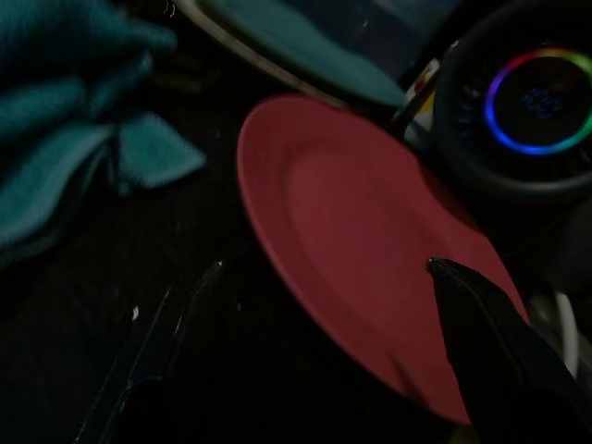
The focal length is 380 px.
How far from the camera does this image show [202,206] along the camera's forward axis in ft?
0.572

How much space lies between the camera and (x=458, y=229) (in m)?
0.251

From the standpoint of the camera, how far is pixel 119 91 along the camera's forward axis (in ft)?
0.534

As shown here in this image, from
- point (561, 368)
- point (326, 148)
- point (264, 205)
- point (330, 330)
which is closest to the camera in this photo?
point (561, 368)

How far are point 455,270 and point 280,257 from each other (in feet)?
0.170

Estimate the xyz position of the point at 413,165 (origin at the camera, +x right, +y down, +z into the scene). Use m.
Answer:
(0.085, -0.037, 0.269)

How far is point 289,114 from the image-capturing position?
21.6cm

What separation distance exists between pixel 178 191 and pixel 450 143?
6.90 inches

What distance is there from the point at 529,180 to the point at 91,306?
236 millimetres

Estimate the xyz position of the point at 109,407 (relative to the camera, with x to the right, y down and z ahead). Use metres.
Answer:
(-0.030, 0.031, 0.061)

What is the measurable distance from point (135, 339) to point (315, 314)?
51 millimetres

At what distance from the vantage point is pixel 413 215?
0.842 feet

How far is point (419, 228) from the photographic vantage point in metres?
0.251

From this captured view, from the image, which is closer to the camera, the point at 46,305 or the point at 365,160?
the point at 46,305

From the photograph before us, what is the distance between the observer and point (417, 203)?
26.2 cm

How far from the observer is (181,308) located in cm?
8.0

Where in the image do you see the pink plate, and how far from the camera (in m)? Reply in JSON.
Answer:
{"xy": [360, 250], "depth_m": 0.201}

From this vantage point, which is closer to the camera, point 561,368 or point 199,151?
point 561,368
